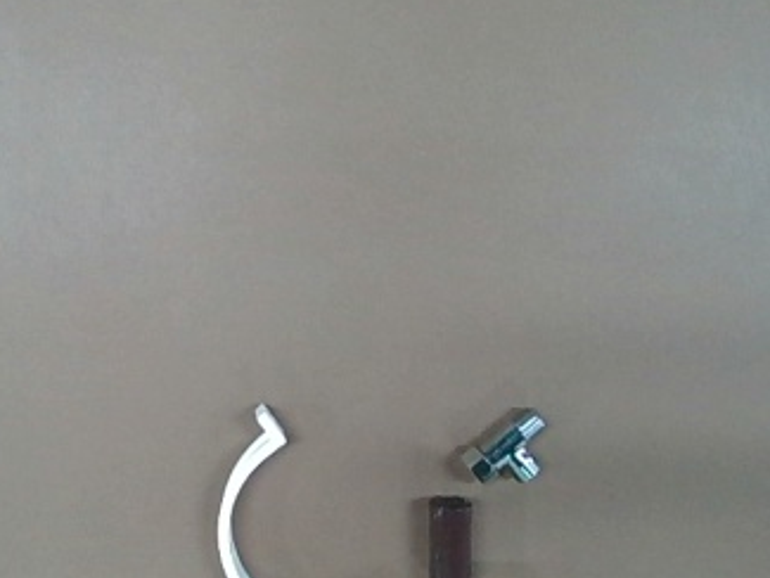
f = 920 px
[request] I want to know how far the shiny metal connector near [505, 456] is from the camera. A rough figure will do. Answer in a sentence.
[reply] In this image, the depth of the shiny metal connector near [505, 456] is roughly 24 inches.
